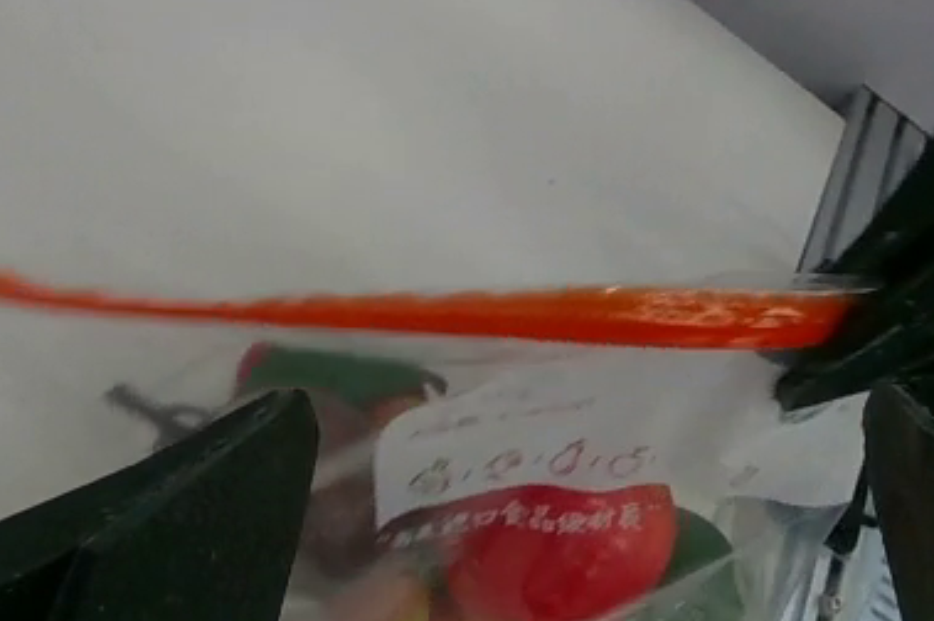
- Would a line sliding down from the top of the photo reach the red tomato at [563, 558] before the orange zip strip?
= no
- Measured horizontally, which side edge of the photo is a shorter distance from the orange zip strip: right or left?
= right
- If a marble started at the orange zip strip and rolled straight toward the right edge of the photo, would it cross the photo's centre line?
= no
